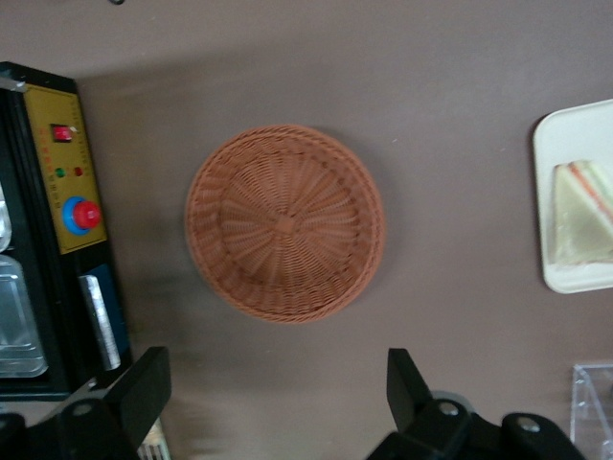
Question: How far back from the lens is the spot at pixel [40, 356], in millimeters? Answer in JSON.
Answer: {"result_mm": 579}

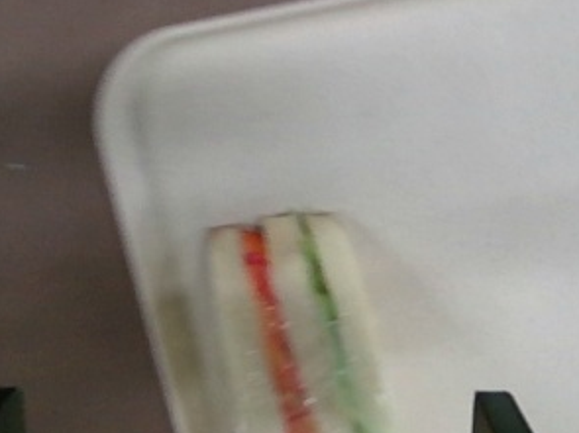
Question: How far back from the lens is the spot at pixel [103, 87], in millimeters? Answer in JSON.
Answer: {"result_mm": 270}

